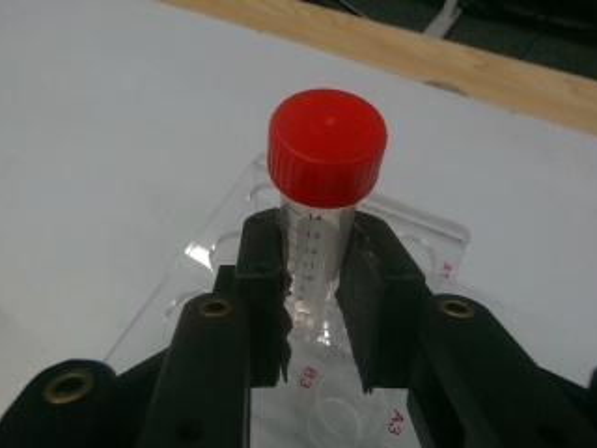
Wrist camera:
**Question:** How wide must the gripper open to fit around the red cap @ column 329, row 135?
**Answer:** 0.016m

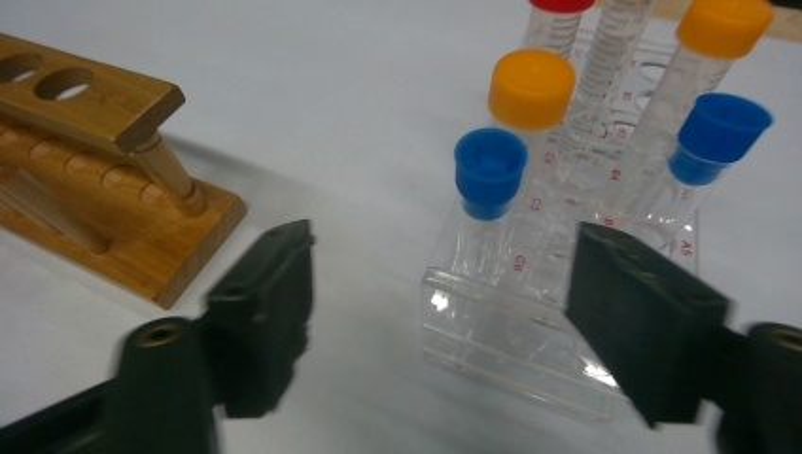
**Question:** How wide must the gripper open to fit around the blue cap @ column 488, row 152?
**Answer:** 0.014m

